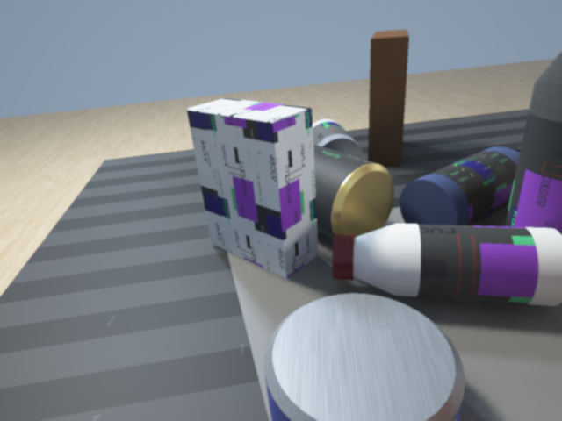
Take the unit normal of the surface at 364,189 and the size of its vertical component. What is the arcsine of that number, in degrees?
0°.
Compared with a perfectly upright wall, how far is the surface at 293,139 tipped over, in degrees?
0°.
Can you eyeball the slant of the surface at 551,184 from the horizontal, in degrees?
90°.
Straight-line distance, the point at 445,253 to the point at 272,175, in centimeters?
11.1 cm.
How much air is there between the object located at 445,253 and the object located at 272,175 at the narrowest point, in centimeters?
2.3 cm.
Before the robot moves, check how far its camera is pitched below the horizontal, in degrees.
27°.
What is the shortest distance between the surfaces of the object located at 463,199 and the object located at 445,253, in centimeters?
2.2 cm.
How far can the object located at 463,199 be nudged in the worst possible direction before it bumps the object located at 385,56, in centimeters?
9.2 cm.
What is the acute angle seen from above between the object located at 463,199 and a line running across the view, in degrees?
35°.
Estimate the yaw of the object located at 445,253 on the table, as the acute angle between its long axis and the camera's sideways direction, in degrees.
12°.
